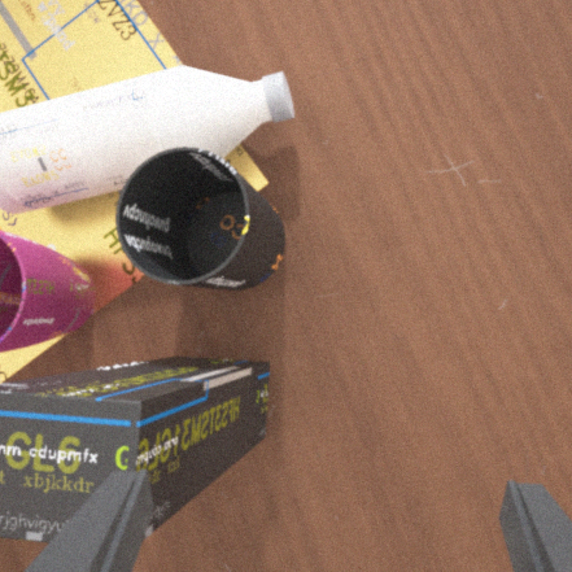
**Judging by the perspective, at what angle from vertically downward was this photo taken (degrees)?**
12 deg

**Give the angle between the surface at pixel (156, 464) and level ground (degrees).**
90 deg

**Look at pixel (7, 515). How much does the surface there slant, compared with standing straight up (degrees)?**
90 deg

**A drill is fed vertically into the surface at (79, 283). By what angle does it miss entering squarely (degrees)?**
80 deg

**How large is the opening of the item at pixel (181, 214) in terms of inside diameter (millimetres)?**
71 mm

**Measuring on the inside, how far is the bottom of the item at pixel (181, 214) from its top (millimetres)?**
93 mm

